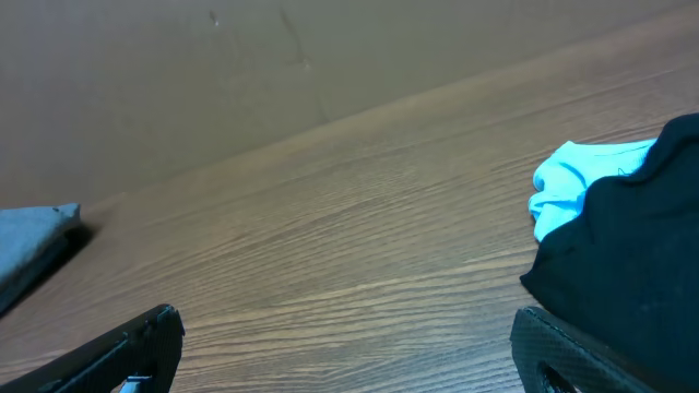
Can you tell me which is farther away, pixel x=535, y=296 or pixel x=40, y=78?
1. pixel x=40, y=78
2. pixel x=535, y=296
1. pixel x=40, y=78
I need to know: is pixel x=57, y=198 over 30 cm from the camera?
1. No
2. Yes
2. Yes
Give me the depth of pixel x=333, y=105.
1. 119.9 cm
2. 60.6 cm
3. 168.7 cm
4. 85.3 cm
2. 60.6 cm
Between pixel x=395, y=313 and pixel x=57, y=198, how far is it?
1. 79.2 cm
2. 142.5 cm
1. 79.2 cm
I'd like the distance from the camera to pixel x=395, y=313.
1. 48.2 cm
2. 141.5 cm
3. 82.6 cm
4. 28.2 cm
4. 28.2 cm
